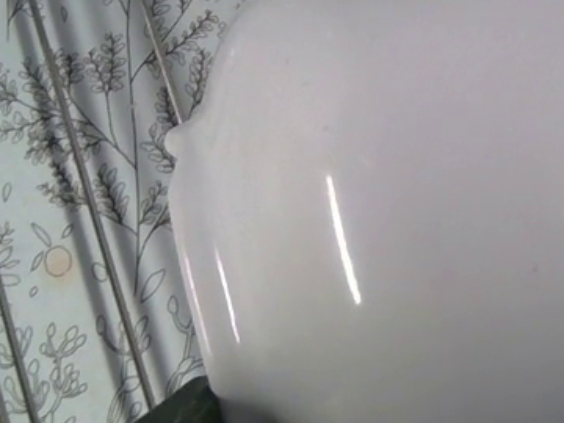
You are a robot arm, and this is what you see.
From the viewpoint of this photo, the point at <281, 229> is 8.0 centimetres away.
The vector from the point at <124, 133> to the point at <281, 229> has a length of 15.0 centimetres.
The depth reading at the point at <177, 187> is 9.6 centimetres.
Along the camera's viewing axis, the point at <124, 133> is 22.0 centimetres out.
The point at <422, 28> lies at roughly 7.7 centimetres from the camera.
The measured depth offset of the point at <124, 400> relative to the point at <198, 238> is 12.6 centimetres.
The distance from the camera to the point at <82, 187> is 22.3 centimetres.
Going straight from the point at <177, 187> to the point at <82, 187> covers 13.5 centimetres.
